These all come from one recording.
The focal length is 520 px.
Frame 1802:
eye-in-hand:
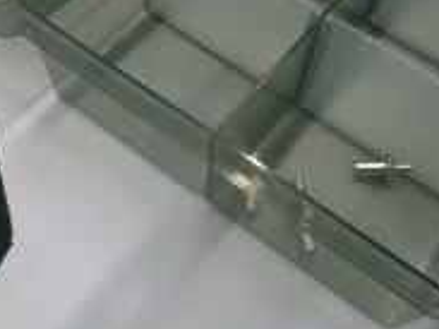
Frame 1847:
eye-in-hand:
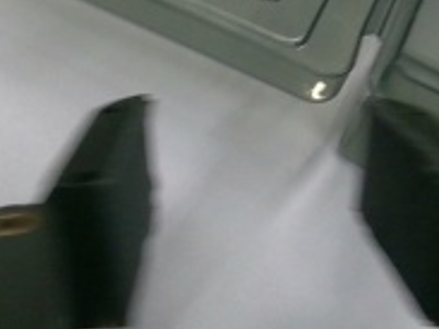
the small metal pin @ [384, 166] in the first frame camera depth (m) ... 0.160
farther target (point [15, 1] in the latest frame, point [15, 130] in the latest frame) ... point [15, 1] in the latest frame
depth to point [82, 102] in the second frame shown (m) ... 0.147
